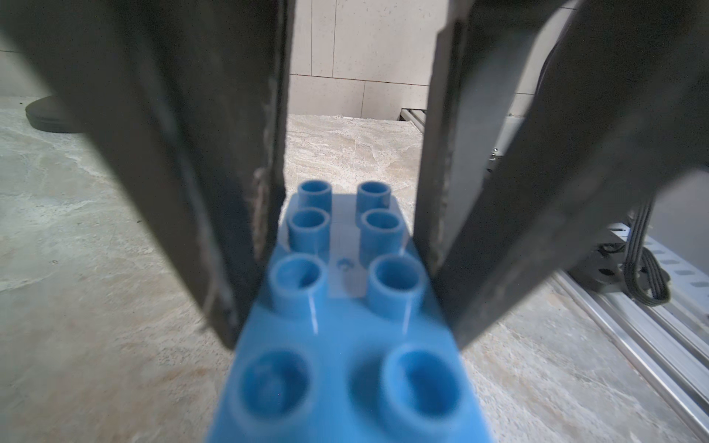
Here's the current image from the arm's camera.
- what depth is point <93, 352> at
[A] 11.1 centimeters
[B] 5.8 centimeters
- [A] 11.1 centimeters
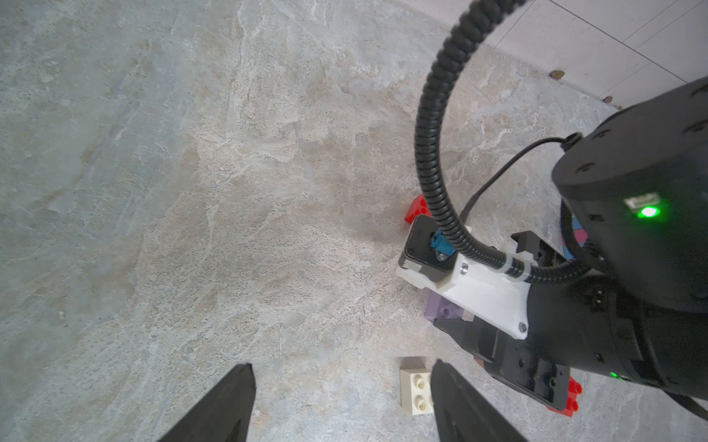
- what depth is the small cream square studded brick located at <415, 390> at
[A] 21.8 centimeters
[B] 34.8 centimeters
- [A] 21.8 centimeters
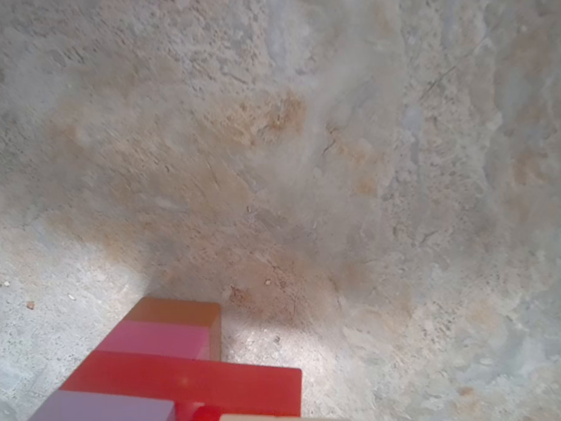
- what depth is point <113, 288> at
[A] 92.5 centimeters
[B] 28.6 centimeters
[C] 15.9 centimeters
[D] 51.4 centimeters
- [C] 15.9 centimeters
